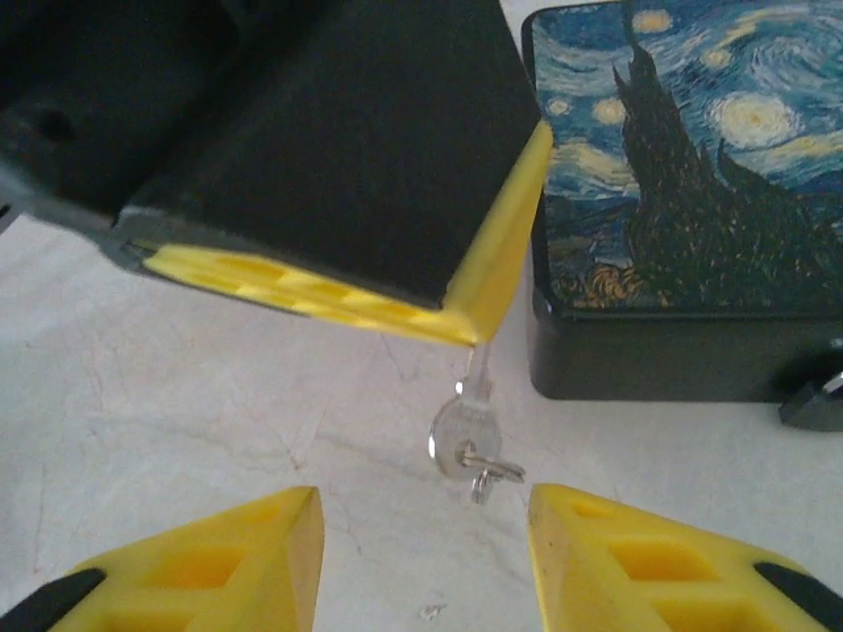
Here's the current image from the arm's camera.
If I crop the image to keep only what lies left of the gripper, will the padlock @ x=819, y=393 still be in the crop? no
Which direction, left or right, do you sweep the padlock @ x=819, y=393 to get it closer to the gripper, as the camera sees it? left
